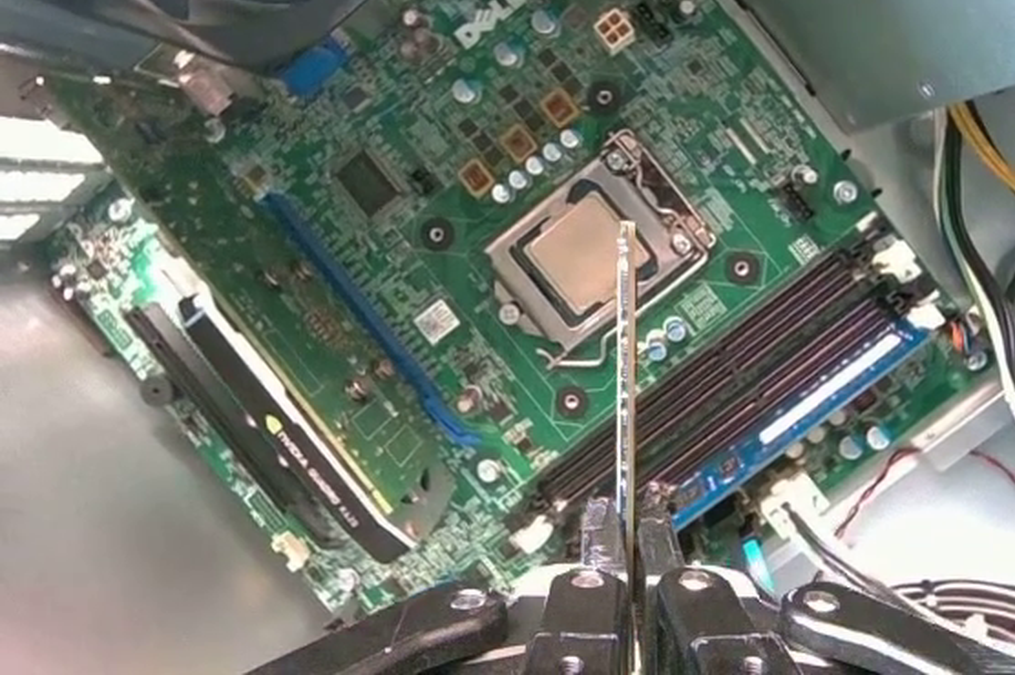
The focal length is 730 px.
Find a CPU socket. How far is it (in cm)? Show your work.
Position in the image: (554, 263)
Edges: (520, 325), (677, 187)
Span in pixels = sqrt((677 - 520)**2 + (325 - 187)**2) = 209 px
True span ~ 7.2 cm
Depth = focal length * true span / span in pixels = 730 * 7.2 / 209 = 25.1 cm
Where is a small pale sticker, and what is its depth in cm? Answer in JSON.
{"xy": [435, 320], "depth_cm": 25.7}
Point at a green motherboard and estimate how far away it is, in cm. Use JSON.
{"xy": [398, 227], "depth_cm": 25.6}
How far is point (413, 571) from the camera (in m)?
0.262
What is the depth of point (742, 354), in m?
0.246
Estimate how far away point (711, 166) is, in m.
0.249
